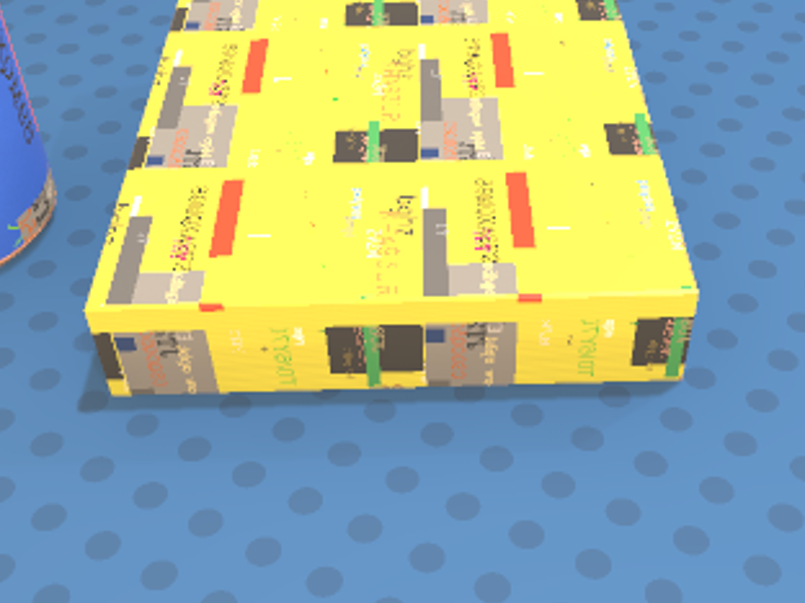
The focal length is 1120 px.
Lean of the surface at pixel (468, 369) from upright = 0°
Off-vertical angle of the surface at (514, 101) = 90°
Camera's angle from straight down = 49°
